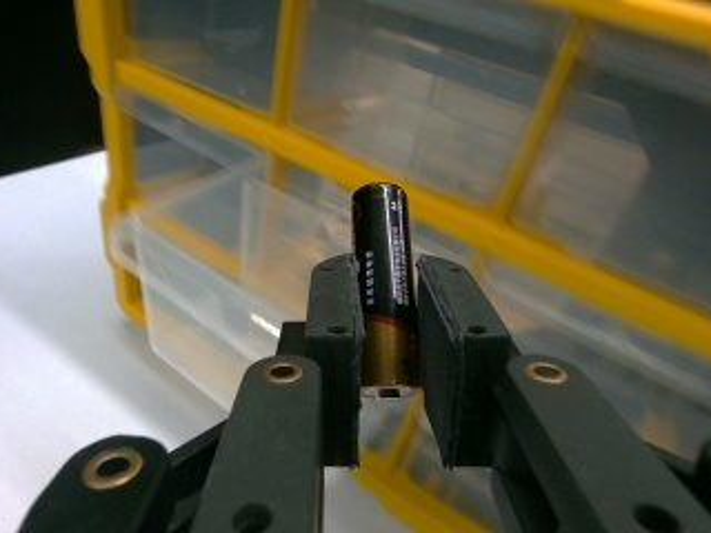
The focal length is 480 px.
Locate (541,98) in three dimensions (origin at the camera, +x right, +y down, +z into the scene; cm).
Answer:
(6.9, -6.2, 18.0)

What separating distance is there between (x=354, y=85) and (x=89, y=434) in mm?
281

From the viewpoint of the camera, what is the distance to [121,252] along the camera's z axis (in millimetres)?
189

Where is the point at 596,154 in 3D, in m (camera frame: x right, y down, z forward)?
(0.089, -0.041, 0.179)

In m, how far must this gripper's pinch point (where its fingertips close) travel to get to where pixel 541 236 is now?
0.12

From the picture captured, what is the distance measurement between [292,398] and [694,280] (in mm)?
177

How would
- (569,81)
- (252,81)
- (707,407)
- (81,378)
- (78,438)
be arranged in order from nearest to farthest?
(569,81) → (707,407) → (252,81) → (78,438) → (81,378)

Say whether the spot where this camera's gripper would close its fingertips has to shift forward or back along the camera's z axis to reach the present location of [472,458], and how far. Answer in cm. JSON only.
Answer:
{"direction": "back", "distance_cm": 3.1}

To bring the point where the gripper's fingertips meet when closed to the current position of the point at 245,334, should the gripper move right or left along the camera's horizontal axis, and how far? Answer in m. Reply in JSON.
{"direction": "left", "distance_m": 0.043}

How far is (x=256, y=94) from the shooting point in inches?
9.83

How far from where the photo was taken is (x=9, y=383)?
338mm

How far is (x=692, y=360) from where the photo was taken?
186 mm

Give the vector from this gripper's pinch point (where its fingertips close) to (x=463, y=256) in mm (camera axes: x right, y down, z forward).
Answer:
(42, -11, 106)

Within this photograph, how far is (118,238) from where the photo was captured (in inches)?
7.40

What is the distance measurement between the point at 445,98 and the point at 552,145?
47mm

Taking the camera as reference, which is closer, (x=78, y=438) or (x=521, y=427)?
(x=521, y=427)

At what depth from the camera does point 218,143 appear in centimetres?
26.6

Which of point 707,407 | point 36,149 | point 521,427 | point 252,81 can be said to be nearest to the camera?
point 521,427

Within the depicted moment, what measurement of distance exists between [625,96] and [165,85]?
23.3cm

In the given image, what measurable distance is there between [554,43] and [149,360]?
34.6cm

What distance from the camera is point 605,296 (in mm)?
192

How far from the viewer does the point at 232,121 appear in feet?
0.84

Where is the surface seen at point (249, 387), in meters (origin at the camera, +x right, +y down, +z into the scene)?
(-0.015, 0.017, 0.067)

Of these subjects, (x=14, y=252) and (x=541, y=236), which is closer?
(x=541, y=236)

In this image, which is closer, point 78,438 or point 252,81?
point 252,81

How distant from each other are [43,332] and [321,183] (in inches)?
11.13

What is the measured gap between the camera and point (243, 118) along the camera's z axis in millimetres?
253
